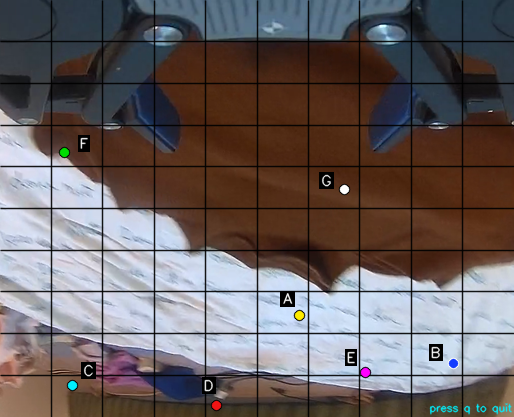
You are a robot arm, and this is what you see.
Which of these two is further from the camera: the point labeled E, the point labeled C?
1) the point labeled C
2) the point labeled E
1) the point labeled C
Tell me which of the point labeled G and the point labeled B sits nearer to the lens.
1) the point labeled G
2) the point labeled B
1) the point labeled G
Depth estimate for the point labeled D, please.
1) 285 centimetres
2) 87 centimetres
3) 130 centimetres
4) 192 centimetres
3) 130 centimetres
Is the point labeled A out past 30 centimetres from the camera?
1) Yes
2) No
1) Yes
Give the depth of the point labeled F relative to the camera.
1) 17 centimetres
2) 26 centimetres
2) 26 centimetres
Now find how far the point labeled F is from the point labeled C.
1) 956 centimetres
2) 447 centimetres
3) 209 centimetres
3) 209 centimetres
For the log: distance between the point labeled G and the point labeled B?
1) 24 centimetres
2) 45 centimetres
2) 45 centimetres
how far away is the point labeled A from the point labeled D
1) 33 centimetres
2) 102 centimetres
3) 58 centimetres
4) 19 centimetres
2) 102 centimetres
